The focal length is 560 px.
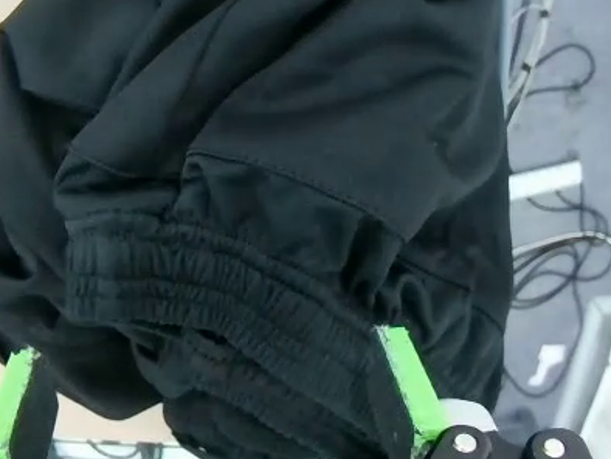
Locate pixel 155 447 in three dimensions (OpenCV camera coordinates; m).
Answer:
(-0.179, 0.272, 0.646)

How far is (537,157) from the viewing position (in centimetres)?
139.0

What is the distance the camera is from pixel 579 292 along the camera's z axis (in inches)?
60.79

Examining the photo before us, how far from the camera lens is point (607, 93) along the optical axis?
1.343 m

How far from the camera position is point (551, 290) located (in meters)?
1.532

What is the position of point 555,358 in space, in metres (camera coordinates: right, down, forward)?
(0.788, 0.404, 1.620)

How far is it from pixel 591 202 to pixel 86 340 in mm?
1514

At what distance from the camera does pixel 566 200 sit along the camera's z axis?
143.9cm

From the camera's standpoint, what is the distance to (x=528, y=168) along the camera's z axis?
1.398 meters

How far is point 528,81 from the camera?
131.9cm

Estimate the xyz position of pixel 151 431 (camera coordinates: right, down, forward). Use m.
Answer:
(-0.136, 0.185, 0.477)

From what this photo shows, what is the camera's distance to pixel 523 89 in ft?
4.347

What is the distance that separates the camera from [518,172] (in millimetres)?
1399
